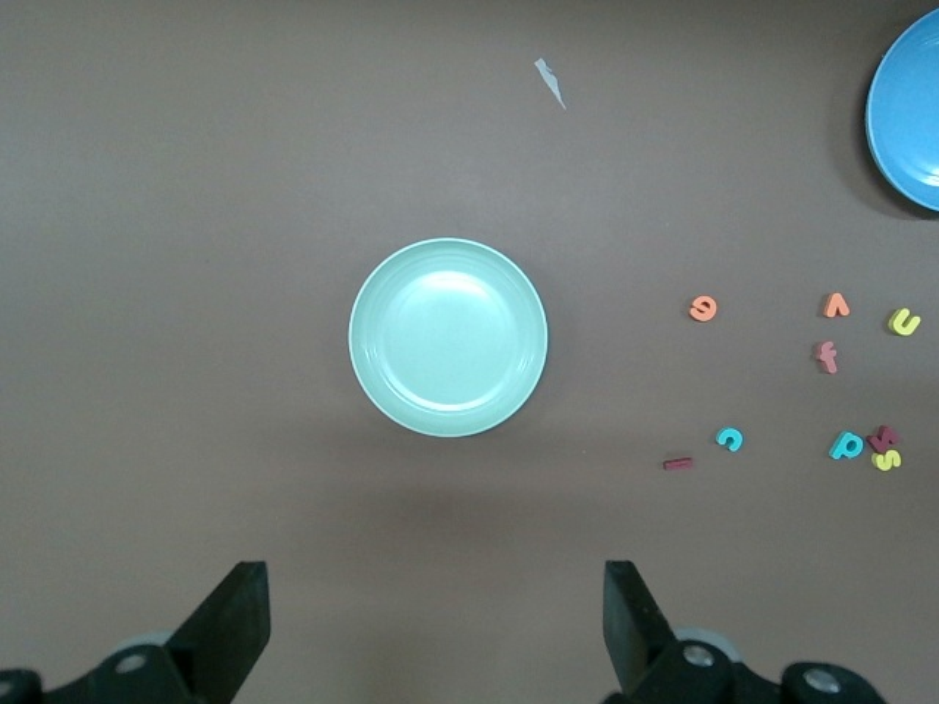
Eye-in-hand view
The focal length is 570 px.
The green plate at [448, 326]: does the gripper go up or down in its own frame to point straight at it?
Up
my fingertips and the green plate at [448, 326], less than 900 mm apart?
Yes
